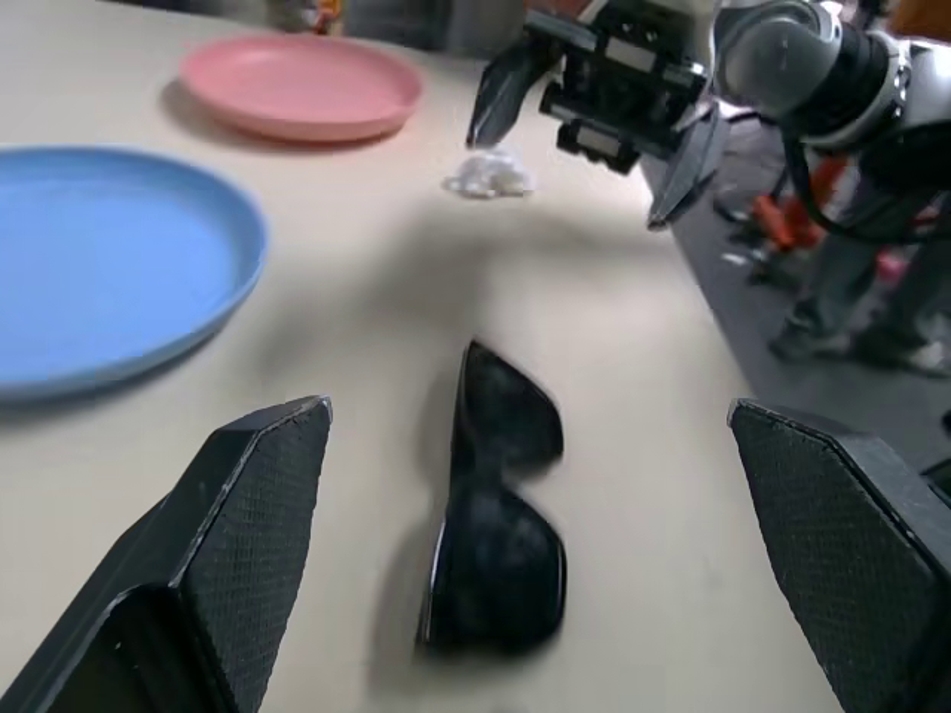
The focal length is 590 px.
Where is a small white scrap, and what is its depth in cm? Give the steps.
Position in the image: (491, 174)
Edge pixels: (456, 173), (528, 173)
Span in the image = 528 - 456 = 72 px
Physical span ≈ 5.4 cm
Distance = focal length · physical span / span in the image = 590 · 5.4 / 72 = 44.2 cm
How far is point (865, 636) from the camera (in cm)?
6.7
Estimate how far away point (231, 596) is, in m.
0.07
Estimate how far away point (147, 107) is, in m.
0.42
